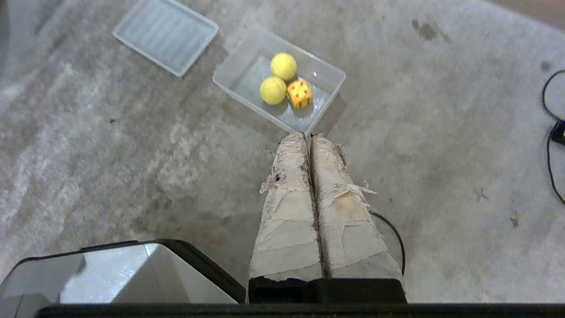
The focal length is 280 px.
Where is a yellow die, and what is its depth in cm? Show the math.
Pixel: (301, 96)
Edges: (294, 81), (305, 107)
Apparent size = sqrt((305 - 294)^2 + (107 - 81)^2) = 28 px
True size: about 6.6 cm
Depth = focal length * true size / apparent size = 280 * 6.6 / 28 = 66.0 cm
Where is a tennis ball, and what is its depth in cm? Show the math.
Pixel: (283, 62)
Edges: (271, 59), (295, 71)
Apparent size = sqrt((295 - 271)^2 + (71 - 59)^2) = 27 px
True size: about 6.6 cm
Depth = focal length * true size / apparent size = 280 * 6.6 / 27 = 68.4 cm
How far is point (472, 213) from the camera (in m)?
0.629
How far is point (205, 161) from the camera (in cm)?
71.5
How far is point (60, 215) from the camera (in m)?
0.726
